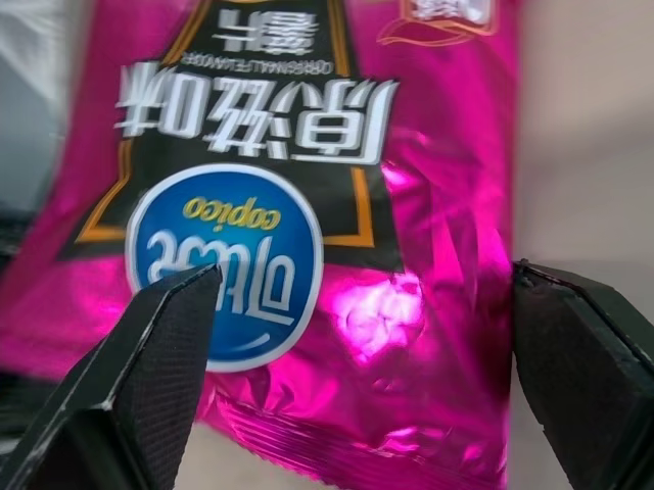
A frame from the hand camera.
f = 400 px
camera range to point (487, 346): 9 centimetres.
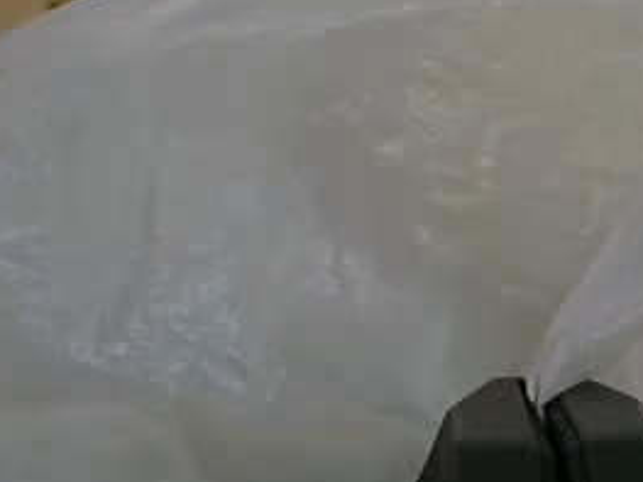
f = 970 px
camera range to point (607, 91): 13 centimetres.
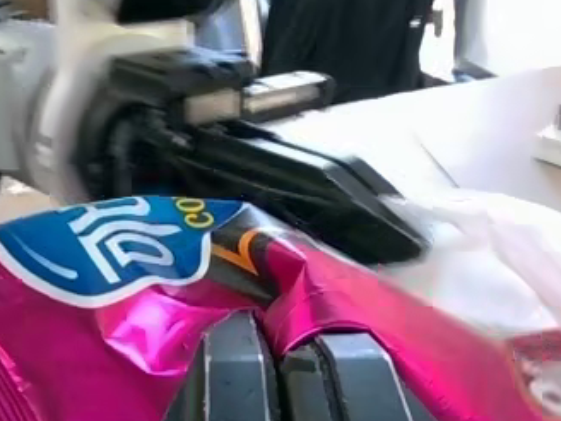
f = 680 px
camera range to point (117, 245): 12 centimetres.
